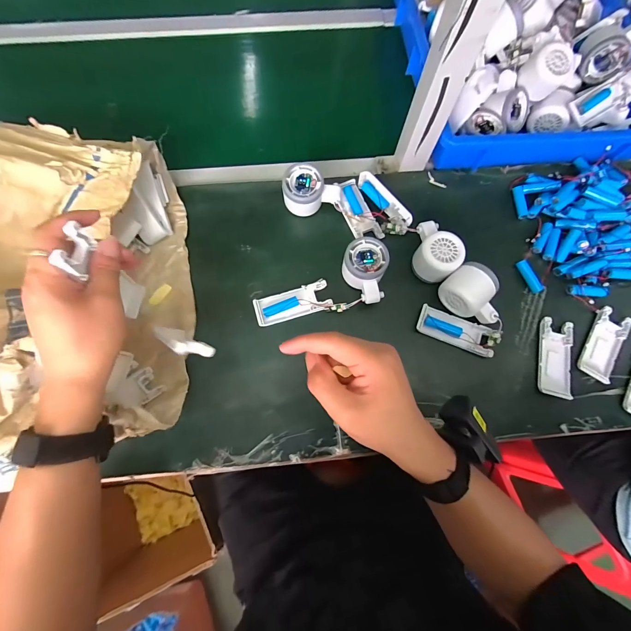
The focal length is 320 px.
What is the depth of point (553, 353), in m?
0.414
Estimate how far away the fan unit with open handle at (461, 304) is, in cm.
41.5
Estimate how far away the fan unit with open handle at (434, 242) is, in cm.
45.5
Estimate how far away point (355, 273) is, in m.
0.402
